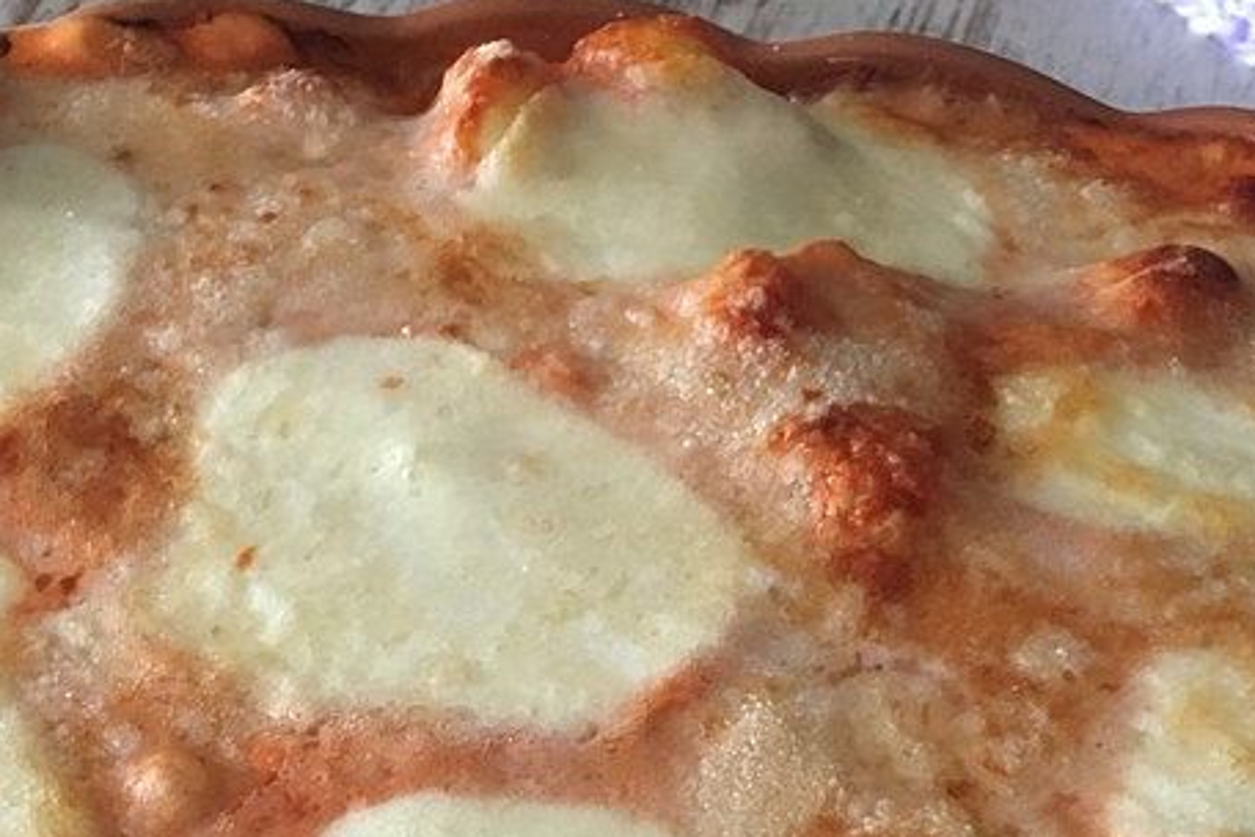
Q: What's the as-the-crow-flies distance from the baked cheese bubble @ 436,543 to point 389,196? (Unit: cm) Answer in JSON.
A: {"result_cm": 7.2}
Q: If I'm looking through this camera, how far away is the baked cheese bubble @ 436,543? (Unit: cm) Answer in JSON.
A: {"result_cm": 44.9}
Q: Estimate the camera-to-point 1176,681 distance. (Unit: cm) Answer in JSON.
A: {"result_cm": 43.7}
